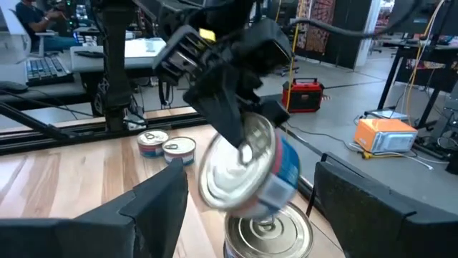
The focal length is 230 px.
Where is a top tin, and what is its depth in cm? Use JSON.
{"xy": [234, 169], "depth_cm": 19.3}
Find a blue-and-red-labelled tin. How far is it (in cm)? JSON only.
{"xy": [248, 174], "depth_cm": 17.7}
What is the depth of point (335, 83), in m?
4.41
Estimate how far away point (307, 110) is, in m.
3.14
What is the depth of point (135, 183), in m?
0.52
